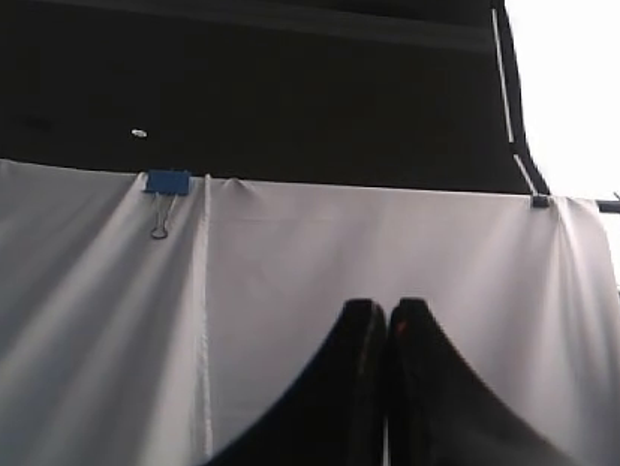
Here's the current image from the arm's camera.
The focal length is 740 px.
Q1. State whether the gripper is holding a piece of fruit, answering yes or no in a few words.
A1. No, no fruit is visible

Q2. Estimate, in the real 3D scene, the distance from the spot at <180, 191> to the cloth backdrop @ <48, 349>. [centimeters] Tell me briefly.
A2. About 23.4 centimeters.

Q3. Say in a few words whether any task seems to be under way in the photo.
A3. No clear task; gripper facing a curtain

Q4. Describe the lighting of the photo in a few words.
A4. Dim, with a bright upper right corner

